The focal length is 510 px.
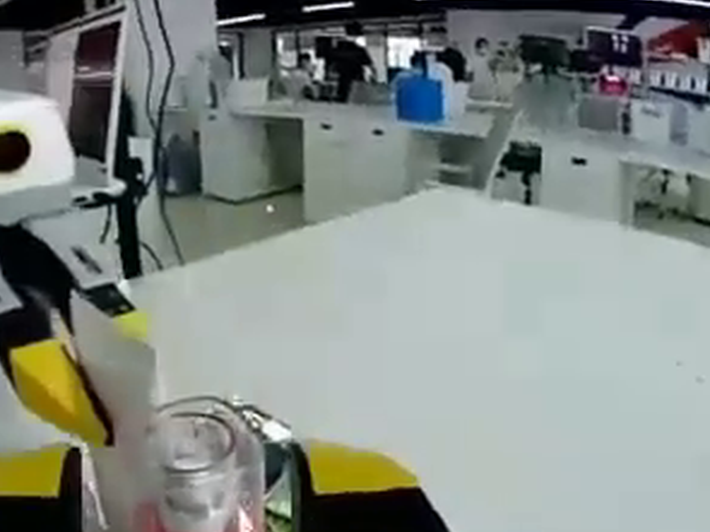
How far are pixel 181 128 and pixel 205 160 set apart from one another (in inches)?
15.03

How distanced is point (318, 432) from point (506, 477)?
0.152 metres

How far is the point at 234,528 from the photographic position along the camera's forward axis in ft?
0.458

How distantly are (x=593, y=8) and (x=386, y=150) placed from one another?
3.730 meters

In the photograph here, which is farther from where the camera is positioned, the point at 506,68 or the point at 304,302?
the point at 506,68

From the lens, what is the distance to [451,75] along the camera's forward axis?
10.122 ft

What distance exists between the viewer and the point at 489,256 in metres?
0.787

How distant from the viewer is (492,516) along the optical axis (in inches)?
12.12

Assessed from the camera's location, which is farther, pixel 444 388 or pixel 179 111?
pixel 179 111

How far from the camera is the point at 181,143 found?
12.599 ft

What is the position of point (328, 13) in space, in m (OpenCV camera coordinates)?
(-0.154, -2.784, 5.192)

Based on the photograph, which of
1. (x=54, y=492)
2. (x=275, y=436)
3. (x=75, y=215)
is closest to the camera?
(x=54, y=492)

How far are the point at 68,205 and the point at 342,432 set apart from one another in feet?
0.879

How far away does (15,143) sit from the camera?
182 mm

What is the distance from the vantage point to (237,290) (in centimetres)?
63.0

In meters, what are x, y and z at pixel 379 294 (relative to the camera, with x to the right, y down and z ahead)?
(0.031, 0.036, 0.638)

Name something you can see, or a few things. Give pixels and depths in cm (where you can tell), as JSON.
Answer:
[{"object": "table", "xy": [677, 439]}, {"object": "white tube", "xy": [123, 410], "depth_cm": 15.3}]

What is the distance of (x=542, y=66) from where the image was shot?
14.867 feet
